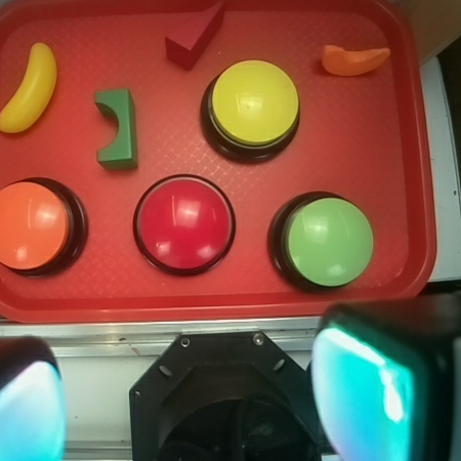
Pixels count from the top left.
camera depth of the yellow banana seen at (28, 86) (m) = 0.297
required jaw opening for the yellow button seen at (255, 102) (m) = 0.077
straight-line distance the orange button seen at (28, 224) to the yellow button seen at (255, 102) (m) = 0.214
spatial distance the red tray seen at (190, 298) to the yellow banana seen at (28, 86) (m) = 0.242
